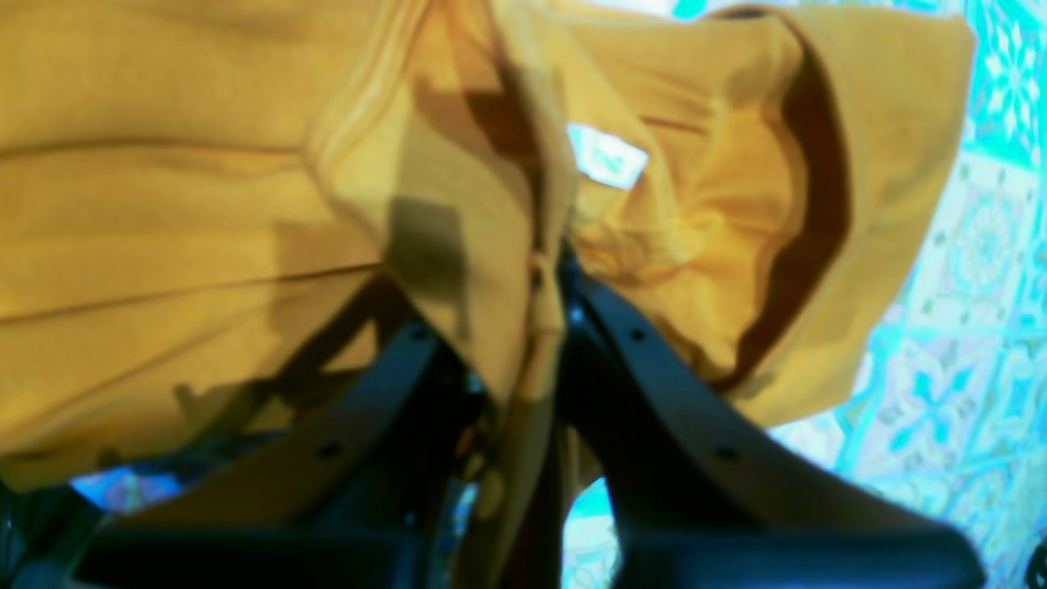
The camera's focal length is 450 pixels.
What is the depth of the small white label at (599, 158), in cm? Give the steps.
Real span ≈ 1.5 cm
Opposite edges: (590, 177), (612, 134)
Span in the image = √((612 − 590)² + (177 − 134)²) = 48 px
Depth = focal length × real span ÷ span in the image = 450 × 1.5 ÷ 48 = 14.1 cm
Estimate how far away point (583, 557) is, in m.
0.205
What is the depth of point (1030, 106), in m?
0.217
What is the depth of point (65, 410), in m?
0.114
